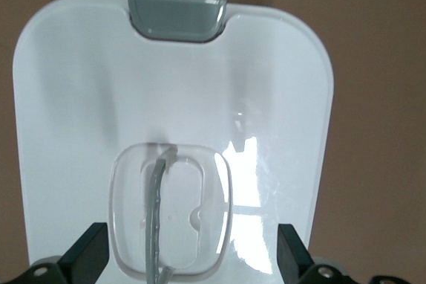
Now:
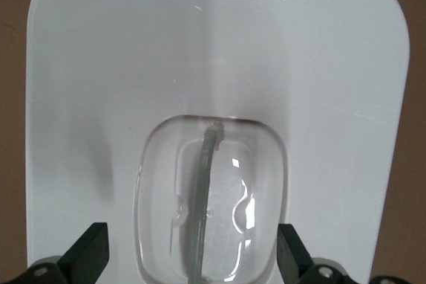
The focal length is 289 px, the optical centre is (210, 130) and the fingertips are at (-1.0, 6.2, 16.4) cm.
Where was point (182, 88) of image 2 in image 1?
[141, 122]
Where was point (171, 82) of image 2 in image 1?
[131, 117]
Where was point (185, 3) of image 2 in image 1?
[137, 53]
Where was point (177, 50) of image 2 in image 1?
[134, 91]
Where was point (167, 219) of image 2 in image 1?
[136, 222]
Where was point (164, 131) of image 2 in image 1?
[130, 154]
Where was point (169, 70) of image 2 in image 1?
[130, 107]
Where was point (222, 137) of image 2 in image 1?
[175, 160]
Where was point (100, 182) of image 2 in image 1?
[82, 194]
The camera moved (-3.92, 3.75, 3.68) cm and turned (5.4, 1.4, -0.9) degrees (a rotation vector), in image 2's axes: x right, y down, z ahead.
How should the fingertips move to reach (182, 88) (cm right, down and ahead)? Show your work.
In image 1: (141, 122)
Lens distortion: small
Corrected for the turn = (141, 122) rotated by (-5.4, -1.4, 0.9) degrees = (133, 148)
Parallax in y = 148 − 88 = 60 px
Pixels from centre = 148 − 130 = 18 px
Depth = (focal length × move down − pixels from centre × move ahead) / parallax = (289 × 3.75 − 18 × 3.68) / 60 = (1083.75 − 66.24) / 60 = 1017.51 / 60 = 17.0 cm
Right of the camera = (x − centre x) × depth / focal length = (182 − 210) × 17.0 / 289 = -1.6 cm
Down from the camera = (y − centre y) × depth / focal length = (88 − 130) × 17.0 / 289 = -2.5 cm
From the fingertips = (right, down, depth) − fingertips = (-1.6, -2.5, 17.0) − (-1.0, 6.2, 16.4) = (-0.6, -8.7, 0.6) cm
Between the fingers? no
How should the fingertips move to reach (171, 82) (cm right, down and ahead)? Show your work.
In image 1: (131, 117)
Lens distortion: small
Corrected for the turn = (131, 117) rotated by (-5.4, -1.4, 0.9) degrees = (123, 143)
Parallax in y = 143 − 82 = 61 px
Pixels from centre = 143 − 130 = 13 px
Depth = (focal length × move down − pixels from centre × move ahead) / parallax = (289 × 3.75 − 13 × 3.68) / 61 = (1083.75 − 47.84) / 61 = 1035.91 / 61 = 17.0 cm
Right of the camera = (x − centre x) × depth / focal length = (171 − 210) × 17.0 / 289 = -2.3 cm
Down from the camera = (y − centre y) × depth / focal length = (82 − 130) × 17.0 / 289 = -2.8 cm
From the fingertips = (right, down, depth) − fingertips = (-2.3, -2.8, 17.0) − (-1.0, 6.2, 16.4) = (-1.3, -9.0, 0.6) cm
Between the fingers? no
